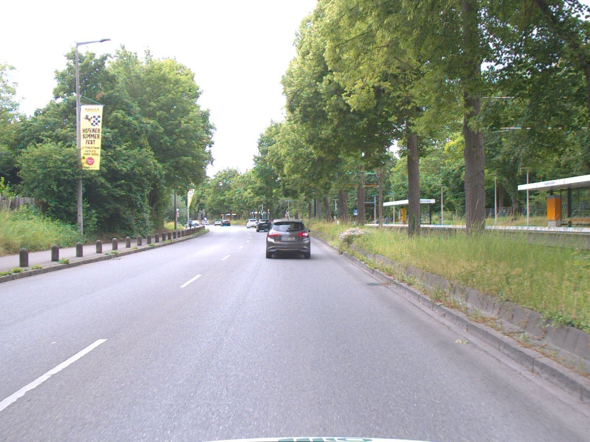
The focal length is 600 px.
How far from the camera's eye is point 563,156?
1169cm

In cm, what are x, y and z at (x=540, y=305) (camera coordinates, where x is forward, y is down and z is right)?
(749, 101, 308)

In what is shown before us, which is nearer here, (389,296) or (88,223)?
(389,296)

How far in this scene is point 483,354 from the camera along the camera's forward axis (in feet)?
22.9

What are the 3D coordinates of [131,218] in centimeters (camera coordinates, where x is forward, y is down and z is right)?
(4451, -18, -1224)

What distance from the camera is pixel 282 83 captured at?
22.3 meters

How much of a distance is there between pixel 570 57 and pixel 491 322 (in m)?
4.67

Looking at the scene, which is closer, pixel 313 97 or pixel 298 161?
pixel 313 97

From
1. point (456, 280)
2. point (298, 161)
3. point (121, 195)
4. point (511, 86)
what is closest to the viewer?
point (456, 280)

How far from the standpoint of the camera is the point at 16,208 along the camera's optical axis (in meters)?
29.9

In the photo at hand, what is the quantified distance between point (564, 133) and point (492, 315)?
15.9 feet

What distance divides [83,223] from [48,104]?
1034 cm

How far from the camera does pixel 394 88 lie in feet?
70.8

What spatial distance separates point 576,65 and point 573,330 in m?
5.74

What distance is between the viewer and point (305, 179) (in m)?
40.9

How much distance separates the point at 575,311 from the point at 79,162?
103ft

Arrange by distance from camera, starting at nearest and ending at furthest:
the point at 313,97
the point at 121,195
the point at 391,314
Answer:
1. the point at 391,314
2. the point at 313,97
3. the point at 121,195

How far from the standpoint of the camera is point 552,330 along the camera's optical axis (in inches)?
270

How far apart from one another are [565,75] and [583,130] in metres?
1.00

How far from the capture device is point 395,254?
56.3 ft

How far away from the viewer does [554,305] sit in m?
7.25

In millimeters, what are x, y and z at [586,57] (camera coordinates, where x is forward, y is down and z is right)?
(10307, -2699, 5044)

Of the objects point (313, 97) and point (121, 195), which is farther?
point (121, 195)
